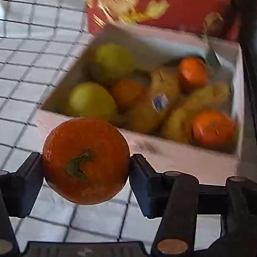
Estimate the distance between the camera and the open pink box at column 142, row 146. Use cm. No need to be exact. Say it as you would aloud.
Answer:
Twenty-six centimetres
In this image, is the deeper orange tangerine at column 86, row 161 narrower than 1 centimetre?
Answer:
Nope
